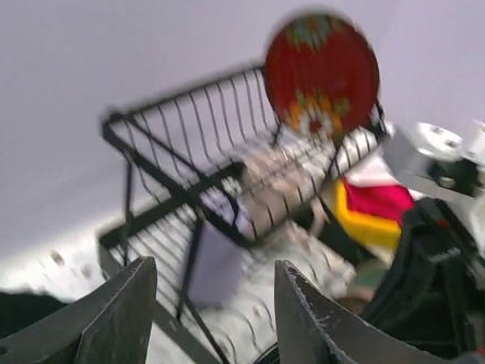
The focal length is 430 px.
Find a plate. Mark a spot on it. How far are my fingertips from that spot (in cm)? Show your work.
Where the fingertips would meet: pixel (213, 267), depth: about 14.8 cm
Plate: pixel (321, 67), depth: about 50.0 cm
Ahead = object depth - fingertip depth = 50.0 - 14.8 = 35.2 cm
Right of the fingertips: about 10.7 cm
Down from the fingertips: about -17.7 cm
Total distance = sqrt(ahead^2 + right^2 + down^2) = sqrt(35.2^2 + 10.7^2 + (-17.7)^2) = 40.8 cm
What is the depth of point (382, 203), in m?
0.702
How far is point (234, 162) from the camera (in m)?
0.673
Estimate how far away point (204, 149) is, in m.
0.714
